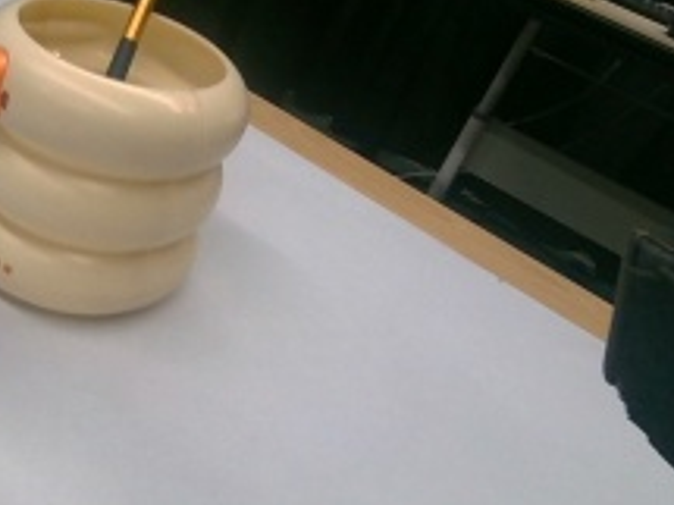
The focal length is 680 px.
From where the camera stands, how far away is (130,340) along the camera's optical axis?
261 mm

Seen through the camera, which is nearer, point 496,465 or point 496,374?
point 496,465

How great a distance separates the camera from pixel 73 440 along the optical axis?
217mm

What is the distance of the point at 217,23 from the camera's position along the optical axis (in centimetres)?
158.8

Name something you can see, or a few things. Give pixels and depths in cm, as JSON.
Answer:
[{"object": "thin dark pencil", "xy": [139, 17], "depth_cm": 26.7}, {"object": "cream ribbed holder", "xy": [95, 155], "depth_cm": 21.1}]

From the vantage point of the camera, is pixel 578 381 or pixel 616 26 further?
pixel 616 26

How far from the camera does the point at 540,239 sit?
216.9 centimetres

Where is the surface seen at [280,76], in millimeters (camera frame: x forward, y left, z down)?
(2077, 177, -542)

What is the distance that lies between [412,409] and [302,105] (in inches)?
82.24

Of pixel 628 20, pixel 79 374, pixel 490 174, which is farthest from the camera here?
pixel 490 174

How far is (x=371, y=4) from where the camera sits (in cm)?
208.8

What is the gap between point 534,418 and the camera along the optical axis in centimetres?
33.5

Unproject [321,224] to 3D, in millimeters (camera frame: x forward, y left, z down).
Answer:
(397, 10, -17)

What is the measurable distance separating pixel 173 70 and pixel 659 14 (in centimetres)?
131.3

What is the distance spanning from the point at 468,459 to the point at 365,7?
6.532 ft

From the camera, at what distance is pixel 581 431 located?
1.122 ft

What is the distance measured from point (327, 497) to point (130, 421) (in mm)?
74

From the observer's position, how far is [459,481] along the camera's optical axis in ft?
0.923
